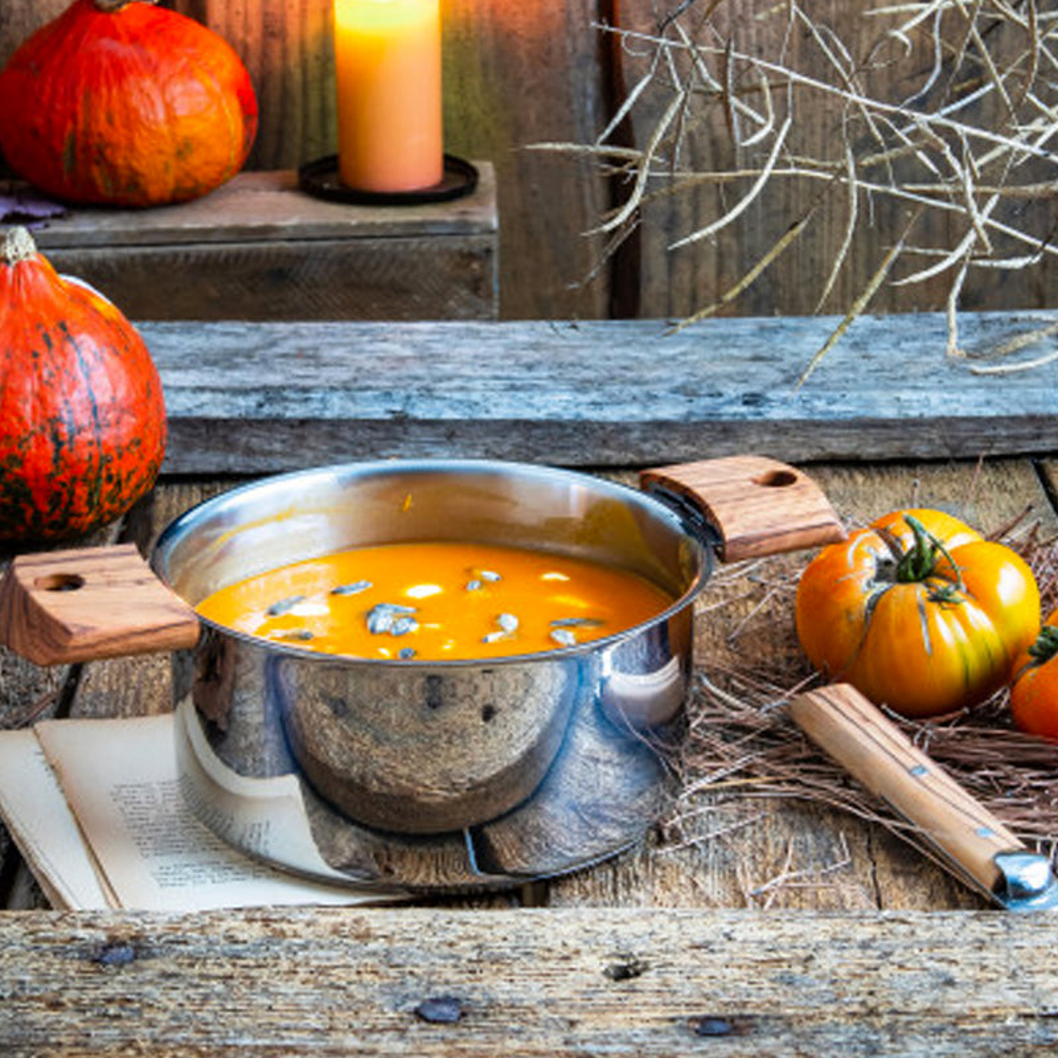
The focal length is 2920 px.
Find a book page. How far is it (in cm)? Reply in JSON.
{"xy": [160, 823], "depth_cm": 93.8}
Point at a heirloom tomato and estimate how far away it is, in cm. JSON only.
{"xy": [918, 612], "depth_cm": 98.8}
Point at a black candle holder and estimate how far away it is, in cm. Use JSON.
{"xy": [340, 192], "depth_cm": 177.7}
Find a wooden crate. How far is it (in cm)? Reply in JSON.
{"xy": [286, 254], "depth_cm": 173.6}
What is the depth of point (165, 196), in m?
1.758
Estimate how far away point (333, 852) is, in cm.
89.1
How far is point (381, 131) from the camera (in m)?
1.750
